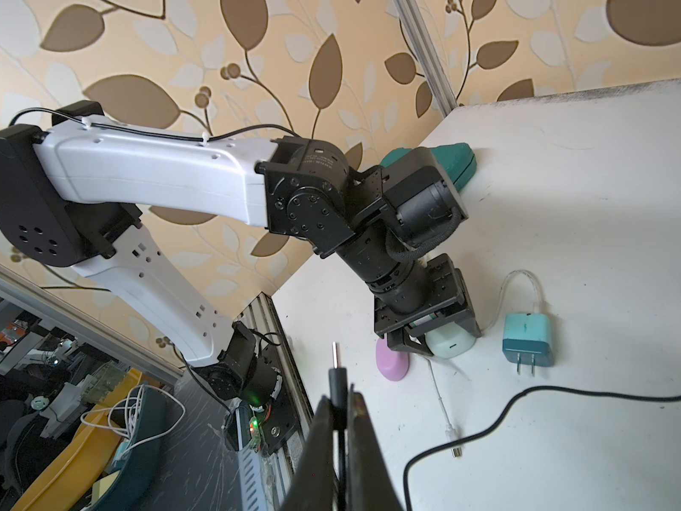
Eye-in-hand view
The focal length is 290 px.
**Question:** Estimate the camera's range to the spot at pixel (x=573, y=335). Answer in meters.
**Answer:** 0.296 m.

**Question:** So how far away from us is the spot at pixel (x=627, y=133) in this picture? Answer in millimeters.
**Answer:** 407 mm.

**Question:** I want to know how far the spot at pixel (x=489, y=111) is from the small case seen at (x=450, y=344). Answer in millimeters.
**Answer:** 565 mm.

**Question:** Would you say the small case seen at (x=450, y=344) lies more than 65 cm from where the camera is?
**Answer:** No.

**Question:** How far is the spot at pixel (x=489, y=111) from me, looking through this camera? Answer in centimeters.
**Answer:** 66.6 cm.

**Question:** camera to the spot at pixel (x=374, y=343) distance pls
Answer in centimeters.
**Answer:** 44.4 cm.

